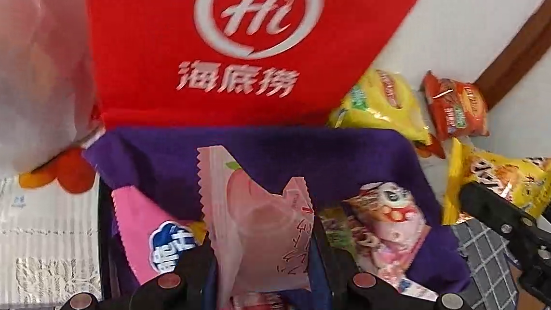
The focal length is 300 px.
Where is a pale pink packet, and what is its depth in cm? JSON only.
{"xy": [258, 231], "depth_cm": 11.3}
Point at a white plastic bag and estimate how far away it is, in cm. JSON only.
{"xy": [14, 91], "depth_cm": 14.7}
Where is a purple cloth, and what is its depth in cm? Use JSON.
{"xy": [151, 159], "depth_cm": 24.8}
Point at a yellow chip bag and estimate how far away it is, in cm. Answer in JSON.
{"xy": [381, 100], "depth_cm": 35.7}
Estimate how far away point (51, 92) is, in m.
0.18
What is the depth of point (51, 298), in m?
0.16
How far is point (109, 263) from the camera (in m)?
0.17
